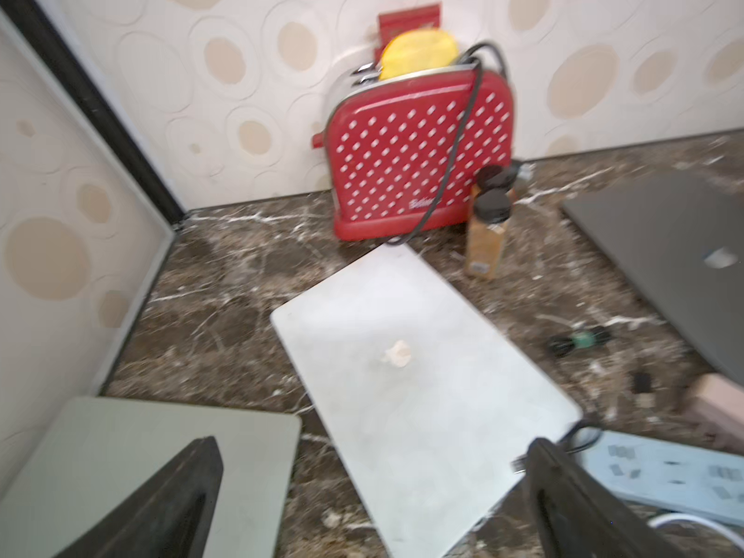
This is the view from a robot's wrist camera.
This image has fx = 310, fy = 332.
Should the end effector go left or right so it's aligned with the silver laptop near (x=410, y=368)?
right

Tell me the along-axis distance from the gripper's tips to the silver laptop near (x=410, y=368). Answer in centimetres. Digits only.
20.4

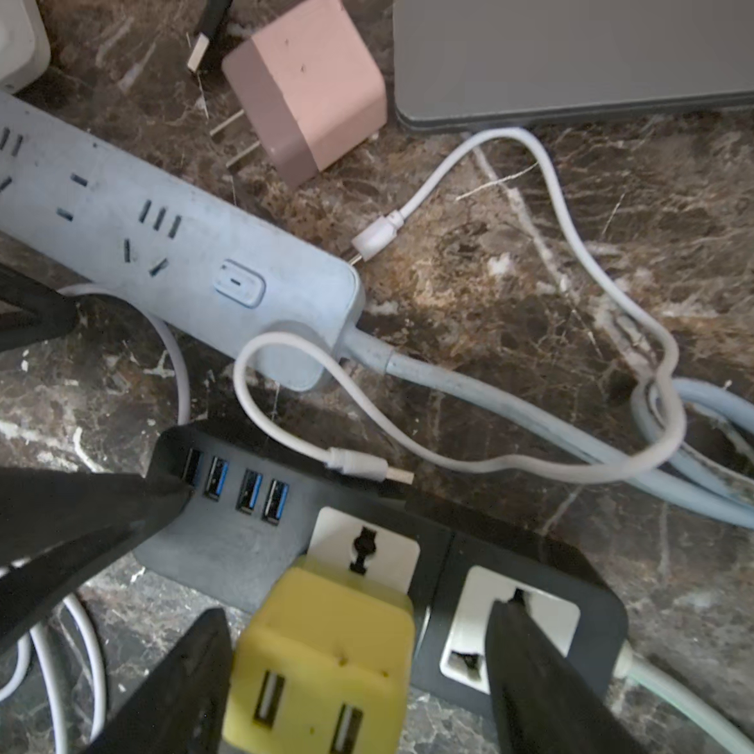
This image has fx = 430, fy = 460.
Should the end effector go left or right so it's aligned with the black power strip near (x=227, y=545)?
left

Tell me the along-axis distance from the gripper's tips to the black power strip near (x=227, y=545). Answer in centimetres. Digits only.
4.3

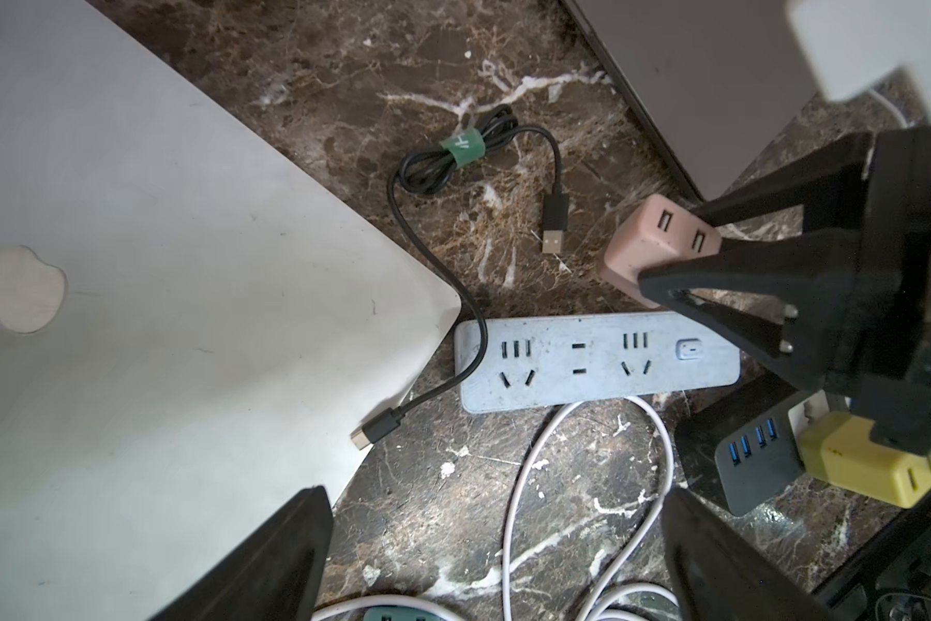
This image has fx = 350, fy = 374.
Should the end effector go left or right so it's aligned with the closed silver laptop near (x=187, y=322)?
left

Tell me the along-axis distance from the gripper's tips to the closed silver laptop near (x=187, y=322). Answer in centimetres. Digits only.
7.3

